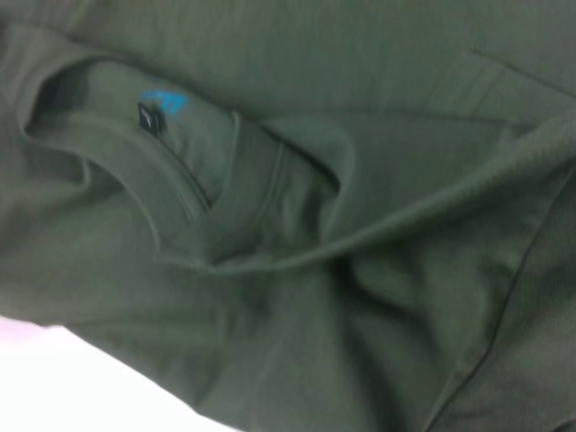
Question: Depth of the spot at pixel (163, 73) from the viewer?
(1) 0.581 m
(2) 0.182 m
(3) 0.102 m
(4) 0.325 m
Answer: (4)

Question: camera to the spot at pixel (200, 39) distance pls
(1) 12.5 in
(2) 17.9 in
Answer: (1)

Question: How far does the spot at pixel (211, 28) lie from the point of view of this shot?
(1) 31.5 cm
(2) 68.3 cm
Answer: (1)

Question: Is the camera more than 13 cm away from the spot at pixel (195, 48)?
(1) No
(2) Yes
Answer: (2)

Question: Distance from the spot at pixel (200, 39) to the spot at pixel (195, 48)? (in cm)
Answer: 0.6 cm

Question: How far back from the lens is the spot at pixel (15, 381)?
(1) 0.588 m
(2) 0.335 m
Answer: (2)

